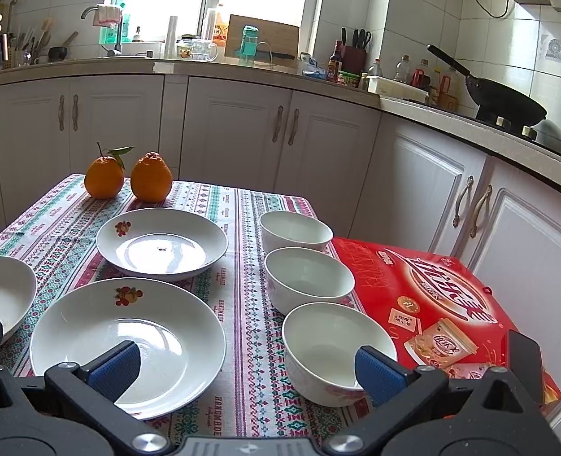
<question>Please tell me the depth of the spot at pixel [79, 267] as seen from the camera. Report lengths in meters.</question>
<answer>0.374 m</answer>
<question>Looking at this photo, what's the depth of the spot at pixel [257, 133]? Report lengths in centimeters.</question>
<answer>122.1 cm</answer>
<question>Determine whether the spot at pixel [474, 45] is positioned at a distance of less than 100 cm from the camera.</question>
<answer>No</answer>
